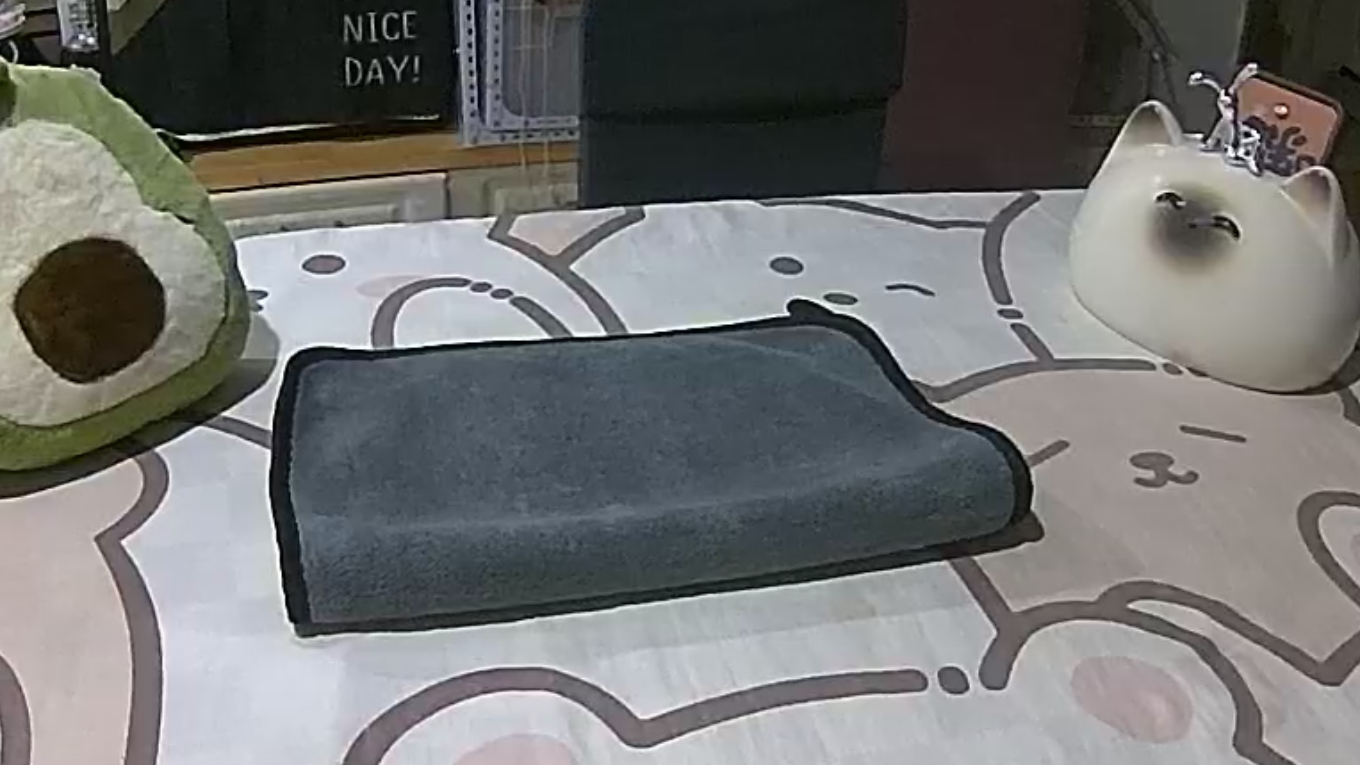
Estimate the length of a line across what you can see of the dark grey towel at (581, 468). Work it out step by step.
True size ≈ 29.9 cm
Endpoints: (269, 499), (993, 428)
Size in the image = √((993 − 269)² + (499 − 428)²) = 727 px
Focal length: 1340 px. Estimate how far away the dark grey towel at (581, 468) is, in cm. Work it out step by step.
Depth = focal length × true size / size in the image = 1340 × 29.9 / 727 = 55.1 cm
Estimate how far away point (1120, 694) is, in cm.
46.0
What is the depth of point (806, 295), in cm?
71.1
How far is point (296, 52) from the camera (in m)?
2.16
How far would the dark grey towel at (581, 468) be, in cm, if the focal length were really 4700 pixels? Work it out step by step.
Depth = focal length × true size / size in the image = 4700 × 29.9 / 727 = 193.3 cm
